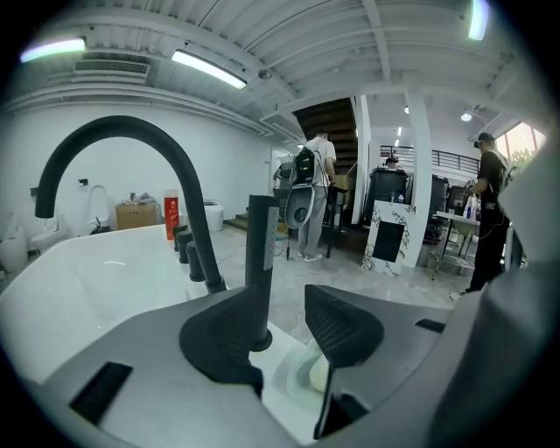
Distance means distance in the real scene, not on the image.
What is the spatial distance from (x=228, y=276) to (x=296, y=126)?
5.173 meters

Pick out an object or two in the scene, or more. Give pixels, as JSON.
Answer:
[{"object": "dish", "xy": [302, 372]}]

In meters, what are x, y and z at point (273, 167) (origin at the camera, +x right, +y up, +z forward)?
(-0.417, 2.403, 5.868)

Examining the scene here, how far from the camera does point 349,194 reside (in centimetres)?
287.9

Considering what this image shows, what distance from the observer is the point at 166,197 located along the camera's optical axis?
1.913 feet

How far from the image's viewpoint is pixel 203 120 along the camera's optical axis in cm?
301.3

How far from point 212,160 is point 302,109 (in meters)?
3.119

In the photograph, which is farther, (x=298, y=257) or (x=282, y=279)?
(x=298, y=257)

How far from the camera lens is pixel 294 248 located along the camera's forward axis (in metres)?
2.608

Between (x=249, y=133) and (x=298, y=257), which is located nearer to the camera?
(x=298, y=257)

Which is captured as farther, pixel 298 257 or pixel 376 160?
pixel 376 160

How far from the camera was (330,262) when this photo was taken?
81.22 inches

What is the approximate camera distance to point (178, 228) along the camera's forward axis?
0.534 metres

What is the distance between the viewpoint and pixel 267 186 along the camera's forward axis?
5764 millimetres

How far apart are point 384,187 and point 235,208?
4445 millimetres

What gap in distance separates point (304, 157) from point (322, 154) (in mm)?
253

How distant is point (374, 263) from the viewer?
5.772ft

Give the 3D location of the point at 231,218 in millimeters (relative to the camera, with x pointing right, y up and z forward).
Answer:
(-1815, 46, 4540)
